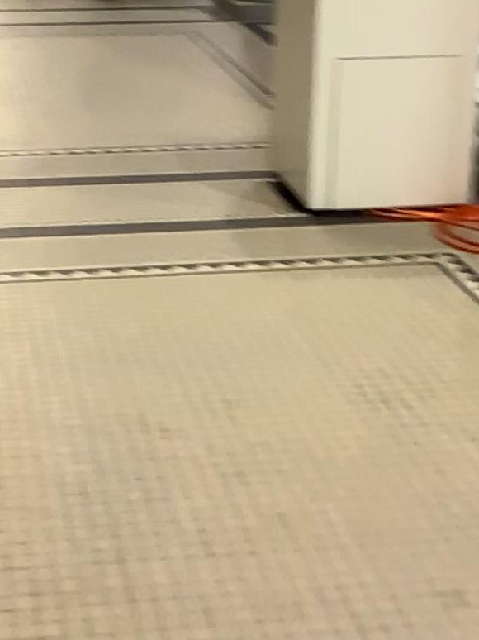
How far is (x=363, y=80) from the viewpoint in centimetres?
460

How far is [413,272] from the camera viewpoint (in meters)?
4.22

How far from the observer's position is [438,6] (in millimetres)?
4577

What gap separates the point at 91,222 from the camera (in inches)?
180

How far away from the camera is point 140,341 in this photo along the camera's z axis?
365cm

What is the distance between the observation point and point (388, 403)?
132 inches

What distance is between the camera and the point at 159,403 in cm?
330

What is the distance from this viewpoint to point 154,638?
2434mm

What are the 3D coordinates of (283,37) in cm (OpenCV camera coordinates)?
(17, -104, 482)

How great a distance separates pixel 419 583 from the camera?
104 inches
